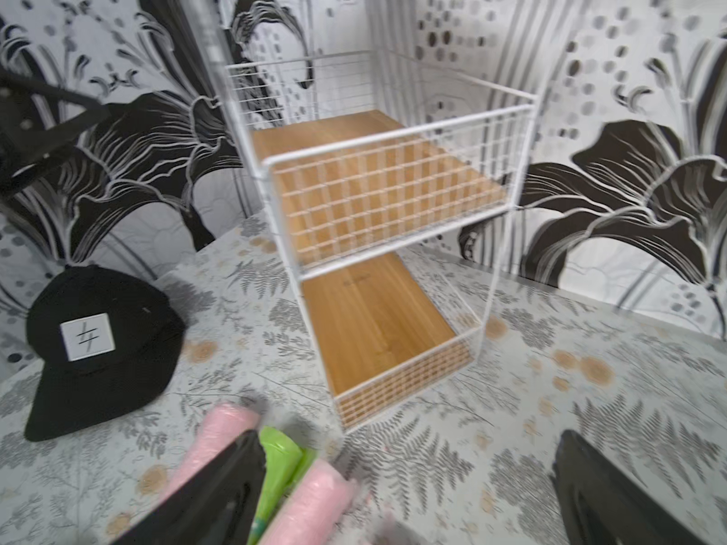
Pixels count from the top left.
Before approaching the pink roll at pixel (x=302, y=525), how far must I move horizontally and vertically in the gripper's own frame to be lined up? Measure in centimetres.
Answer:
10 centimetres left, 23 centimetres down
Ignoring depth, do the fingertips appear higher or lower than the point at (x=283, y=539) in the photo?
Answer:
higher
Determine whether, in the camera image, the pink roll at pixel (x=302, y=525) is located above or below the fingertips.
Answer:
below
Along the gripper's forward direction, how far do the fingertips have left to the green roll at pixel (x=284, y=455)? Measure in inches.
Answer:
6 inches
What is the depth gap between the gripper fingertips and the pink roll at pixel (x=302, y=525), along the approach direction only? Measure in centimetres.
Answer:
9 centimetres
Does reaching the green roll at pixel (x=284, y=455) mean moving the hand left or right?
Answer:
left
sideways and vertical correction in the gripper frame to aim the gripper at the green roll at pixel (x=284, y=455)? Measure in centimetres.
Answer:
13 centimetres left, 22 centimetres down
